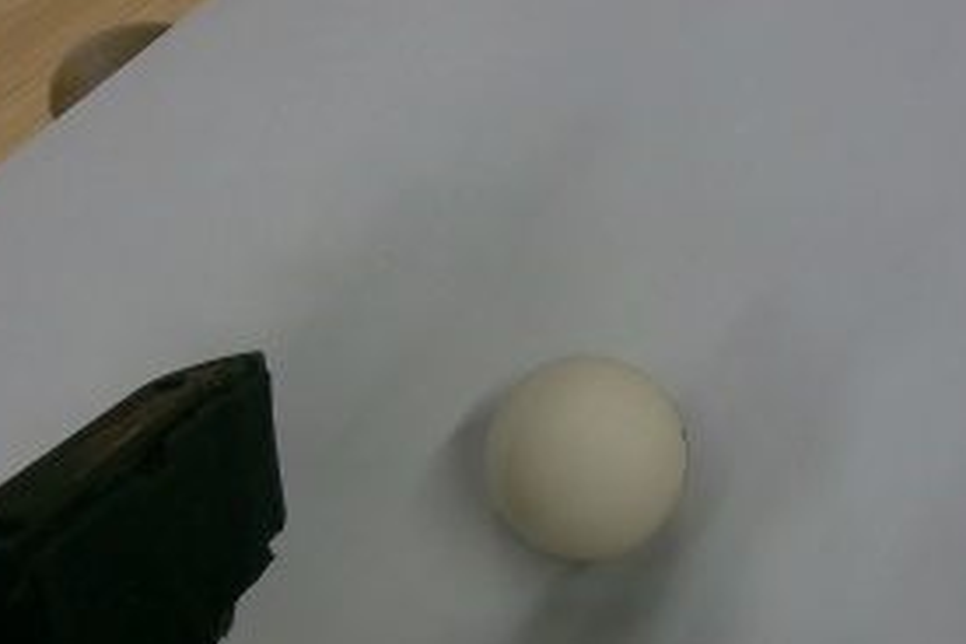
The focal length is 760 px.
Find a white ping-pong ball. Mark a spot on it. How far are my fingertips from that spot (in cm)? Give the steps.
Where the fingertips would meet: at (646, 408), depth ~ 11.4 cm
White ping-pong ball: at (586, 456), depth ~ 13.6 cm
Ahead = object depth - fingertip depth = 13.6 - 11.4 = 2.2 cm
Right of the fingertips ~ -0.9 cm
Down from the fingertips ~ 1.0 cm
Distance = sqrt(ahead**2 + right**2 + down**2) = sqrt(2.2**2 + (-0.9)**2 + 1.0**2) = 2.6 cm
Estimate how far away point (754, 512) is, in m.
0.172
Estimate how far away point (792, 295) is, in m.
0.194
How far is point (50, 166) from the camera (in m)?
0.195
